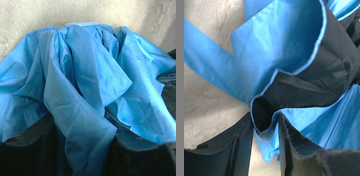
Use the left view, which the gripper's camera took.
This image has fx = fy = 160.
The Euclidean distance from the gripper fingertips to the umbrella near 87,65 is 6.0 centimetres.
